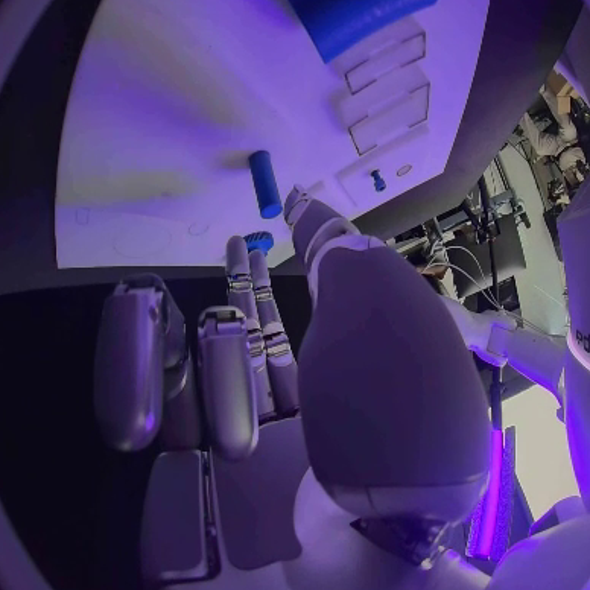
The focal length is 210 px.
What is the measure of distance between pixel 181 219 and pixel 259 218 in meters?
0.092

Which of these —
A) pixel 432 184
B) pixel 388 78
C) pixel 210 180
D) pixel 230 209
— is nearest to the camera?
pixel 388 78

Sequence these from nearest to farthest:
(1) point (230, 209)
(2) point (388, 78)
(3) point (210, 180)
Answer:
(2) point (388, 78)
(3) point (210, 180)
(1) point (230, 209)

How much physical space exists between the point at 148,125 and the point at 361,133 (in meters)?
0.145

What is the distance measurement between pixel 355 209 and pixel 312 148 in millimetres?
169

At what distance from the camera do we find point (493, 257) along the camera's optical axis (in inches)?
23.63

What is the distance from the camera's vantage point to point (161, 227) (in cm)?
18.2

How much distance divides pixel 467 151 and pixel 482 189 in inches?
22.79

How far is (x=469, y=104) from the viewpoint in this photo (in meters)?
0.135

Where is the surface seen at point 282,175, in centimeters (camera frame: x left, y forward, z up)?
(1.4, 18.5, 9.1)

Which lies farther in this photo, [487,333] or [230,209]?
[487,333]

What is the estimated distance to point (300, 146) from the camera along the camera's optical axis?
0.514 ft

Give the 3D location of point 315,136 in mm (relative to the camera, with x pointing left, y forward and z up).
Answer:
(-15, 150, 105)

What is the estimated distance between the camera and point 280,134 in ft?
0.453

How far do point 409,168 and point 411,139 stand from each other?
6.3 centimetres

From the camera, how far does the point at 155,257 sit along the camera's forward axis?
0.744 ft

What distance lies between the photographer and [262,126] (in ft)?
0.416

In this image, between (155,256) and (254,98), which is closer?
(254,98)

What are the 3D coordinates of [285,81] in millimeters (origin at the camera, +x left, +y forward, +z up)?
(8, 99, 103)

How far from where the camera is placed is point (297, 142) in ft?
0.494

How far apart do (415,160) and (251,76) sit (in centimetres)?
22.2

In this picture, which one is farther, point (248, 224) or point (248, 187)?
point (248, 224)

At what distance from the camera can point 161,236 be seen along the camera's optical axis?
0.196 m
